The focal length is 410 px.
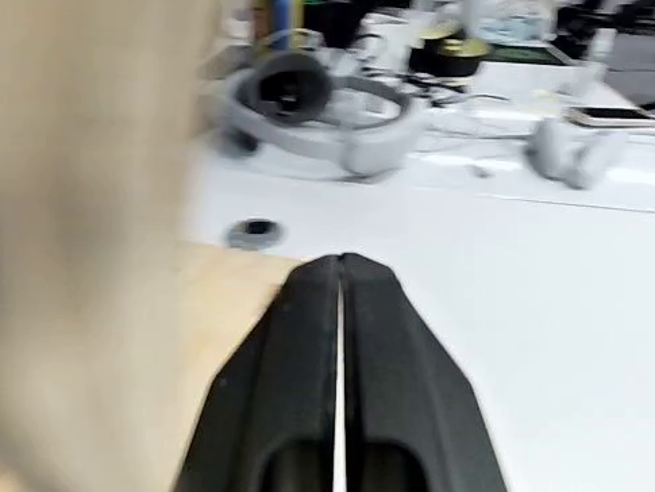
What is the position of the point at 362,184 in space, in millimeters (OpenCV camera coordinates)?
(44, -77, 515)

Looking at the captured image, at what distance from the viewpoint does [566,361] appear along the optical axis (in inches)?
11.65

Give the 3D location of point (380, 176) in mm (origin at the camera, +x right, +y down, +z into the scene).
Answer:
(69, -91, 537)

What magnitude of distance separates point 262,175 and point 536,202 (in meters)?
0.34

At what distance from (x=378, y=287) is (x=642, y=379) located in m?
0.31

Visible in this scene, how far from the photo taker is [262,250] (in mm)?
385

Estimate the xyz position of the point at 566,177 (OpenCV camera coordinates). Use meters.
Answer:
(0.316, -0.090, 0.543)

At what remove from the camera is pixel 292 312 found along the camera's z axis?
72 millimetres

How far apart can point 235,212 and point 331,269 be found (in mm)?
370

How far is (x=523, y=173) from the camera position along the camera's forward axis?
0.56m

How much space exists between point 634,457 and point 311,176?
1.347 feet

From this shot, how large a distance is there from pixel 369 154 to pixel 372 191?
4.9 cm

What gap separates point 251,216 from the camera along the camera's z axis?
436mm

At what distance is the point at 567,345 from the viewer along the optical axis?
30.8cm

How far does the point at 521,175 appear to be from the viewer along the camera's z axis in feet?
1.82

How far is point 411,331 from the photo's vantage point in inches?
2.68

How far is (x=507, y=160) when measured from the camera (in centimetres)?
59.5

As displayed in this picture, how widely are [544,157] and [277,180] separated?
363 mm
